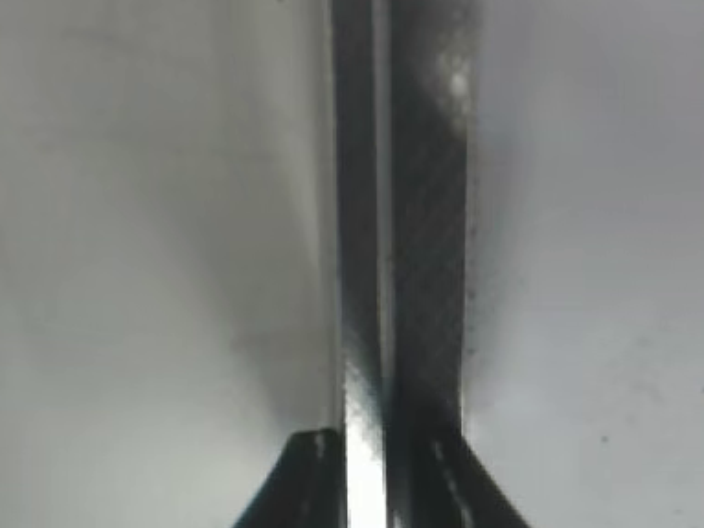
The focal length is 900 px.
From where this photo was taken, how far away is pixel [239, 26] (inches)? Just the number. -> 3.9
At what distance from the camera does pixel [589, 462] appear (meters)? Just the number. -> 0.132
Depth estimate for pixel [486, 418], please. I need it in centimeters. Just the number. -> 11.7
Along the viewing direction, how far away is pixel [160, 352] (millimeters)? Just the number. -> 119
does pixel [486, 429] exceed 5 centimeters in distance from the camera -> yes
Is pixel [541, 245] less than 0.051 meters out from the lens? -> no
